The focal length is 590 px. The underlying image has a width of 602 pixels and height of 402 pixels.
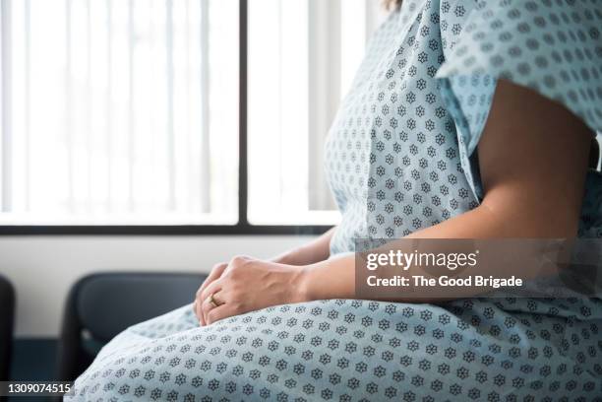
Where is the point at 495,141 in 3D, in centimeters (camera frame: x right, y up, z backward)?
(21, 6, -64)

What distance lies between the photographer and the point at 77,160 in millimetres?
2375

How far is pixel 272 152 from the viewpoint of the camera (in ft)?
8.00

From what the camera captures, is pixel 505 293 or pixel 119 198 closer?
pixel 505 293

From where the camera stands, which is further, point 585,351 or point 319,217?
point 319,217

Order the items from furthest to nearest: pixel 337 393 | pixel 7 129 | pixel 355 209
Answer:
pixel 7 129, pixel 355 209, pixel 337 393

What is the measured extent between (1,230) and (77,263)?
1.07ft

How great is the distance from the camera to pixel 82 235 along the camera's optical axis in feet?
7.62

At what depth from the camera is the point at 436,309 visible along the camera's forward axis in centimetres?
67

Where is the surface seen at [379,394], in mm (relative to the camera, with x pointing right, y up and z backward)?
(86, -211, -644)

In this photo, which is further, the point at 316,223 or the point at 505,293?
the point at 316,223

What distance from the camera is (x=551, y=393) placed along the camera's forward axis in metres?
0.67

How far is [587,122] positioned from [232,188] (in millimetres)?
1961

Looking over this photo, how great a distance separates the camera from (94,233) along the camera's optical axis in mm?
2330

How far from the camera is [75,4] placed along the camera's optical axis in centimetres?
234

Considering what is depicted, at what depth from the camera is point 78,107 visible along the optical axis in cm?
236

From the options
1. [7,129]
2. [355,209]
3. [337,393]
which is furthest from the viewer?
[7,129]

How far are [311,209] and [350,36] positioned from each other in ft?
2.41

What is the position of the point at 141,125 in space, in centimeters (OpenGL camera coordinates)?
(-65, 30, -238)

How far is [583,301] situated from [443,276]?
18 cm

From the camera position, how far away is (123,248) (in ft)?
7.64

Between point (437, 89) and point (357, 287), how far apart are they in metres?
0.26

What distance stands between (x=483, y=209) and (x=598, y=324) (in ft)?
0.72
